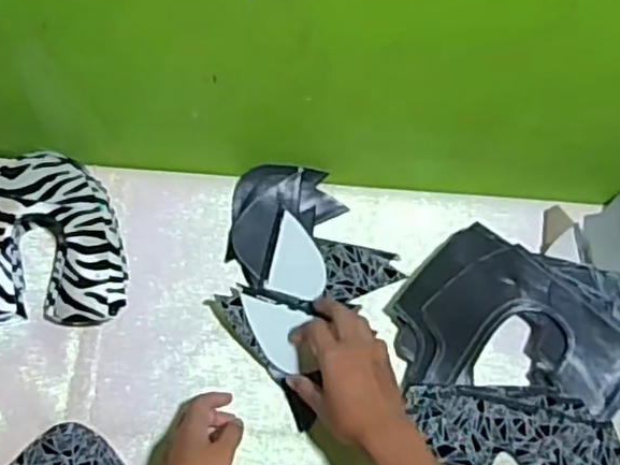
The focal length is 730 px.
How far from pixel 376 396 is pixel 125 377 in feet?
0.84

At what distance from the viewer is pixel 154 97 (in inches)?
27.09

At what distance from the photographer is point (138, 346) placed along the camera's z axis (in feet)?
2.37

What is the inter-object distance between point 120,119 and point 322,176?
0.23 metres

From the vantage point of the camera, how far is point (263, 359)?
0.71 meters

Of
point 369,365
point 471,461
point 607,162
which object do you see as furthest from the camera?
point 607,162

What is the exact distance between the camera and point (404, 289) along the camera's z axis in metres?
0.76

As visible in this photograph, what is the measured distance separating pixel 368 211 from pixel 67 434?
0.39 metres

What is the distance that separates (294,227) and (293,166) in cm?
7.0

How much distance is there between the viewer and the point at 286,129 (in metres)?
0.73

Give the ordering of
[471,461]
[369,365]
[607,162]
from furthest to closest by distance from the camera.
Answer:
[607,162] > [471,461] > [369,365]

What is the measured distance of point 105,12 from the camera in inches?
23.25

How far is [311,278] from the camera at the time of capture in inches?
29.57

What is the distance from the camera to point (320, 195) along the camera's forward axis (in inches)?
31.41

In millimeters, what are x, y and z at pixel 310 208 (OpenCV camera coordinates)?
(-2, -26, 792)

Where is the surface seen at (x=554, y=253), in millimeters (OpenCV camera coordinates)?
(257, 22, 807)

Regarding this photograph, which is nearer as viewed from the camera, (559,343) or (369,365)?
(369,365)

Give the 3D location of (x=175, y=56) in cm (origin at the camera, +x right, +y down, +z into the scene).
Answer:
(-12.1, -15.9, 63.8)

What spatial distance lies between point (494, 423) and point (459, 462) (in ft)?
0.16

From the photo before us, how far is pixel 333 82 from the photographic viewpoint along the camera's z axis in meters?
0.65

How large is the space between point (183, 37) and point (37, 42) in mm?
138

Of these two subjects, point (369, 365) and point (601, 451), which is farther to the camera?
point (601, 451)

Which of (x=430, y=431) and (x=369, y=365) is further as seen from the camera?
(x=430, y=431)
